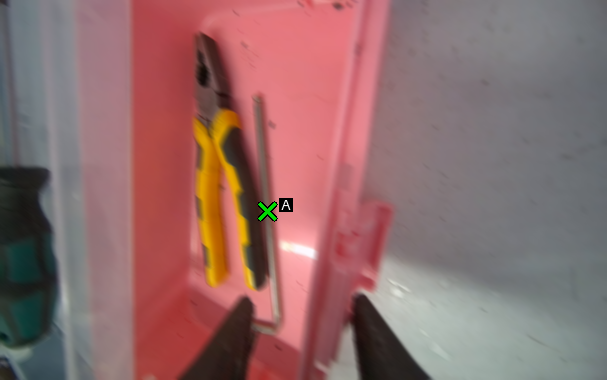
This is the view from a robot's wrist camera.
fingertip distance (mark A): 71 mm.
